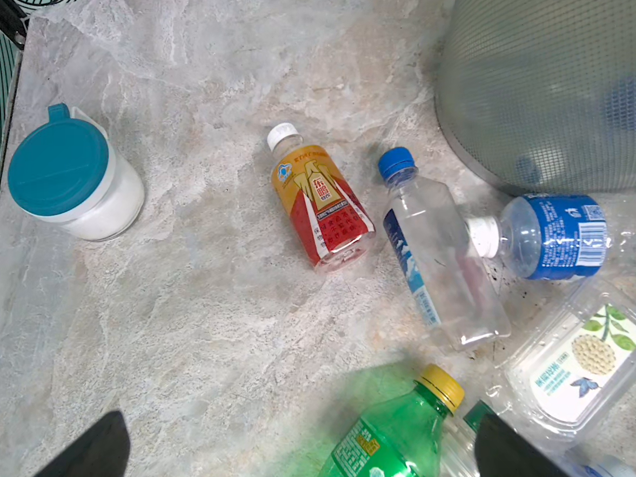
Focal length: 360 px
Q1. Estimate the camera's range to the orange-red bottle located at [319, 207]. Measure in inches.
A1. ~11.4 inches

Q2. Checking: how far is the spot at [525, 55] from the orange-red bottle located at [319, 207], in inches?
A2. ~6.6 inches

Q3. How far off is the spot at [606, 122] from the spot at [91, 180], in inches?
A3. ~14.7 inches

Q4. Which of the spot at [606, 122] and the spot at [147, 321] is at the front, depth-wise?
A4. the spot at [606, 122]

